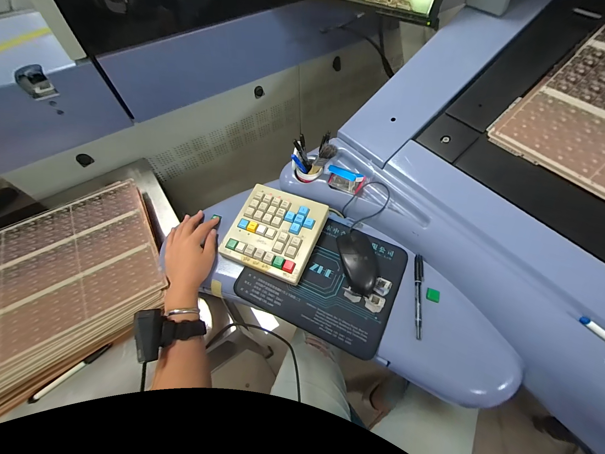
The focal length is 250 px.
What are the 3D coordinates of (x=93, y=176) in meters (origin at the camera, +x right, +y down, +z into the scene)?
(-0.609, -0.146, 0.742)

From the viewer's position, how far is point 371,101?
1.712 feet

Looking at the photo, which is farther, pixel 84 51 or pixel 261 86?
pixel 261 86

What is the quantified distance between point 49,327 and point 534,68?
3.213ft

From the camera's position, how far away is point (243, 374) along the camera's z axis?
105.0 centimetres

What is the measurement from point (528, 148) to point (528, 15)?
0.889 ft

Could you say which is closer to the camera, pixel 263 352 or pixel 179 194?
pixel 179 194

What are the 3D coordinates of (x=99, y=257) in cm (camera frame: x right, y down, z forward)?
(-43.9, 6.6, 55.1)

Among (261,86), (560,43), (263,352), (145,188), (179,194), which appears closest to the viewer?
(560,43)

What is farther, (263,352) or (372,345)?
(263,352)

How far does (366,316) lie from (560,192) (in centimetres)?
34.7

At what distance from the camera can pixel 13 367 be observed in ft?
1.44

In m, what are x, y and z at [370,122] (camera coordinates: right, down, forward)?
(0.137, -0.209, 0.510)

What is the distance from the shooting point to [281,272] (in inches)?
17.01

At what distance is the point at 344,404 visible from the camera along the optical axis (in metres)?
0.57

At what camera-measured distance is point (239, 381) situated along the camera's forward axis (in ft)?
3.38

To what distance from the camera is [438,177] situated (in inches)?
17.79

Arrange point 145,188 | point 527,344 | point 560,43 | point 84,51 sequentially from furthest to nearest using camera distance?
1. point 145,188
2. point 84,51
3. point 560,43
4. point 527,344

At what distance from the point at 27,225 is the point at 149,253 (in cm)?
31.7

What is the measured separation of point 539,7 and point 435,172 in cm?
35.1

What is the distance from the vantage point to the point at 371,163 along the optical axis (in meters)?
0.49

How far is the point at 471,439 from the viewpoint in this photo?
49.8 centimetres

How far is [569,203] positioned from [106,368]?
837mm
